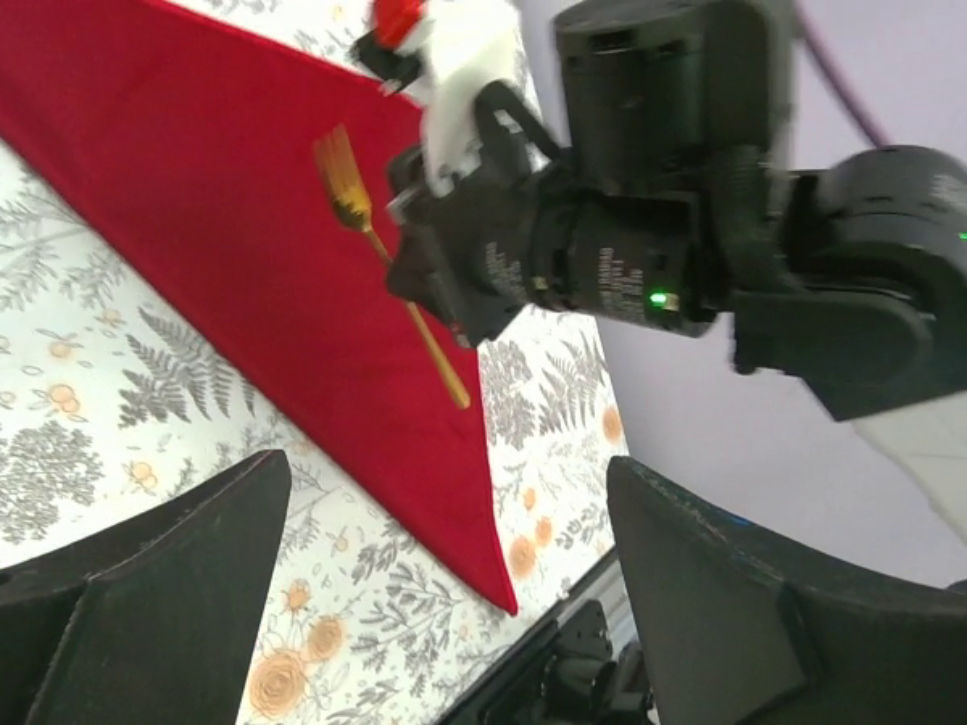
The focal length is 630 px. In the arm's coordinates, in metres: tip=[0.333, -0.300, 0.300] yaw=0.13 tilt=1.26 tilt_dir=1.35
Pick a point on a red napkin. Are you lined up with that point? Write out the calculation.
Red napkin: pixel (171, 121)
Spot straight below the gripper: (70, 503)
Error right in the image ≈ 0.021 m
Error up in the image ≈ 0.238 m
Image right, in the arm's axes = (cos(yaw), sin(yaw)) = (cos(0.13), sin(0.13)) = (0.992, 0.130)
Image up, in the arm's axes = (-sin(yaw), cos(yaw)) = (-0.130, 0.992)
Move = error right × image right + error up × image up = 0.021 × (0.992, 0.130) + 0.238 × (-0.130, 0.992) = (-0.010, 0.239) m
New position = tip + move = (0.333, -0.300) + (-0.010, 0.239) = (0.323, -0.061) m
Length of the move = √((-0.010)² + 0.239²) = 0.239 m
Lined up (within 0.02 m)? 0.239 ≥ 0.02, so no
